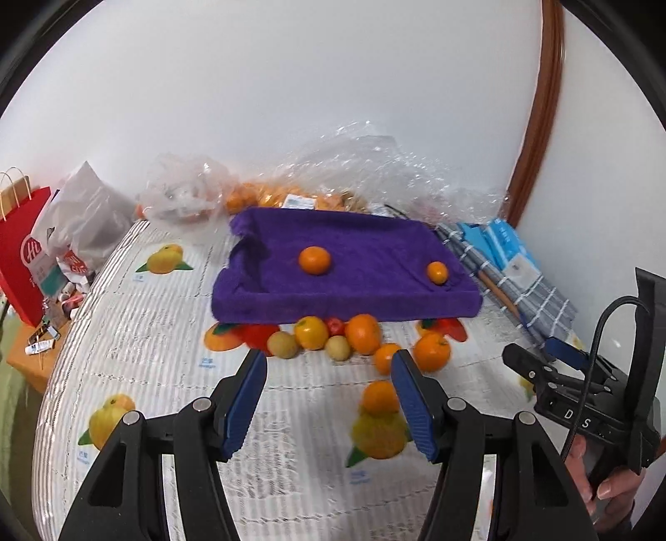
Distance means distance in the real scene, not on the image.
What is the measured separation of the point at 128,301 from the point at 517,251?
61.8 centimetres

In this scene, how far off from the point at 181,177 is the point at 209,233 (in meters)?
0.112

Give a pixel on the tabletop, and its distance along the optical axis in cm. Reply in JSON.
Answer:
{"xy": [137, 333], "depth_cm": 22.0}

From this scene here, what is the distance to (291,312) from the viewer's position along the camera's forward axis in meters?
0.265

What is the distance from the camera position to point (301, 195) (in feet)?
1.527

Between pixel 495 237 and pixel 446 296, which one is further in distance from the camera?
pixel 495 237

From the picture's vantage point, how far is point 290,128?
1.475 ft

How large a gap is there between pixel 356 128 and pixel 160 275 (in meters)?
0.469

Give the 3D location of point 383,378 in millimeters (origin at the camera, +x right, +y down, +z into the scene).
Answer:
(56, 91, 244)

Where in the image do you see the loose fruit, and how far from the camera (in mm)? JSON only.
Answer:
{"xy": [334, 330], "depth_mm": 260}

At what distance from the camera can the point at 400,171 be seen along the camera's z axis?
1.701 ft

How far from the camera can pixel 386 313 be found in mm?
295

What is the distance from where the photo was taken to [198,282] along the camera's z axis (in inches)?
11.70

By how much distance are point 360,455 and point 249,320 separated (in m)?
0.171

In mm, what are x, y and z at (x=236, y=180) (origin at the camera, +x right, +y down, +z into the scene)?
(-181, -212, 447)

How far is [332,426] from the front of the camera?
19.8 centimetres

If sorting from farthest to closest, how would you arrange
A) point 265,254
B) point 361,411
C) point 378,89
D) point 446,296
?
point 378,89
point 265,254
point 446,296
point 361,411

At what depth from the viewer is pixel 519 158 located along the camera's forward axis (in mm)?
539

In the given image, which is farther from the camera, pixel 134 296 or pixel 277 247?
pixel 277 247
